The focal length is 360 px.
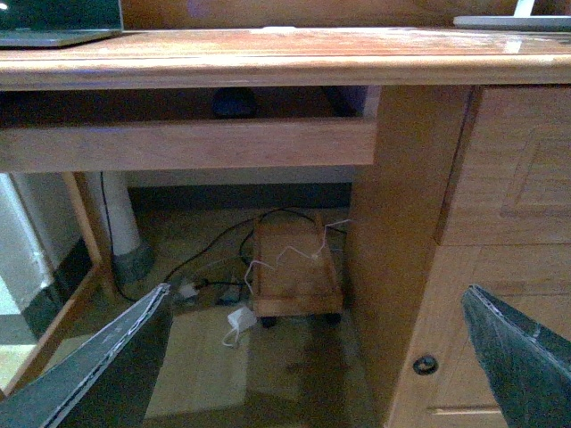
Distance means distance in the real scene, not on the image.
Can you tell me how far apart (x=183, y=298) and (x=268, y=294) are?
295 millimetres

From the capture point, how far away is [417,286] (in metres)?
0.521

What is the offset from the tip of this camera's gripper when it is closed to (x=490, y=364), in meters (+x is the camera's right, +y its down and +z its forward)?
(0.044, 0.014, -0.011)

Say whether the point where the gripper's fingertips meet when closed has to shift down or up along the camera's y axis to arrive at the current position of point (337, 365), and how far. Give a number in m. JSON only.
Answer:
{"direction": "down", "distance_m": 0.356}

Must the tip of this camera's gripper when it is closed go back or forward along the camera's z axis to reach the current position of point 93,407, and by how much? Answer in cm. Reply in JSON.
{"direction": "back", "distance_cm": 3.5}

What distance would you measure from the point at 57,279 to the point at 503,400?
3.844 feet

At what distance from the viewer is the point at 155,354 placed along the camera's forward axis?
0.088 m

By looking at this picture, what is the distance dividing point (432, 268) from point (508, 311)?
41.4 centimetres

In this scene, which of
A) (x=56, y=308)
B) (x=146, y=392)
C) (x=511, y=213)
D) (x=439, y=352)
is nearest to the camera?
(x=146, y=392)

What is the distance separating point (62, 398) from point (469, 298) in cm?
9.8

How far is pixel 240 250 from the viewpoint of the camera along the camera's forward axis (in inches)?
52.47

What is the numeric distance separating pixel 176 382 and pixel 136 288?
40.2 centimetres

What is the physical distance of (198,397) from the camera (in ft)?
2.791

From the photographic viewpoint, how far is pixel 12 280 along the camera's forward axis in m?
0.866

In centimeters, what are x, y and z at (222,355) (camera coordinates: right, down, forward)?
(-16.9, 36.7, 94.8)

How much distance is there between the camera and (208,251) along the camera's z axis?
1327mm

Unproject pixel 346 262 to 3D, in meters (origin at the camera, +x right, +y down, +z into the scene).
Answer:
(0.188, 0.138, 1.104)

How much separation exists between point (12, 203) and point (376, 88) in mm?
906

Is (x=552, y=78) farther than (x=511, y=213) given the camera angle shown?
No

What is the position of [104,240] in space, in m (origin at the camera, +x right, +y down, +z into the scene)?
(-0.565, 0.069, 1.103)

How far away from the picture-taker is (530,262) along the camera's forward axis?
1.521ft

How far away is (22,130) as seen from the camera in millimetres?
350

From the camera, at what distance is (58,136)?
1.163 ft

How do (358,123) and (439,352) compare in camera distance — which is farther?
(439,352)

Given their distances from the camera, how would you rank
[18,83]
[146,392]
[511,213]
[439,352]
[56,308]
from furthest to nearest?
[56,308], [439,352], [511,213], [18,83], [146,392]

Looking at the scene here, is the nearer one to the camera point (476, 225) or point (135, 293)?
point (476, 225)

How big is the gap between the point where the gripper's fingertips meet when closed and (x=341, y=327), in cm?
96.8
